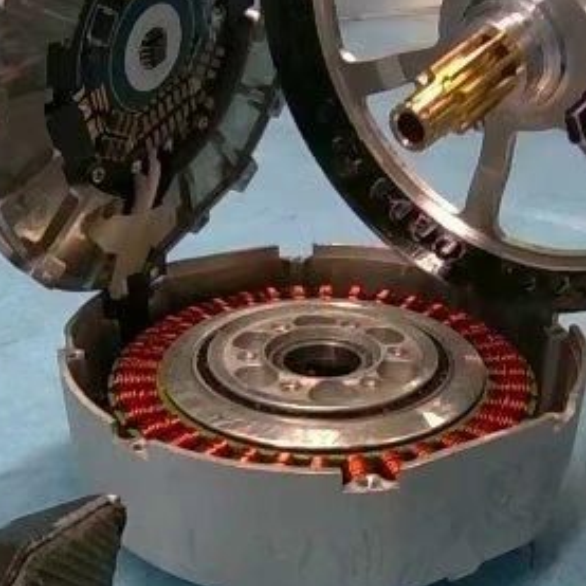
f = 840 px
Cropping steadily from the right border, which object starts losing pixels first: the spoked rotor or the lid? the spoked rotor
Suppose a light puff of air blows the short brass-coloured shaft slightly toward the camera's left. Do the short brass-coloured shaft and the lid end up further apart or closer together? closer together
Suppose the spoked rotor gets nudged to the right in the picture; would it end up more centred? no
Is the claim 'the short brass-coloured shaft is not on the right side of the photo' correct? no
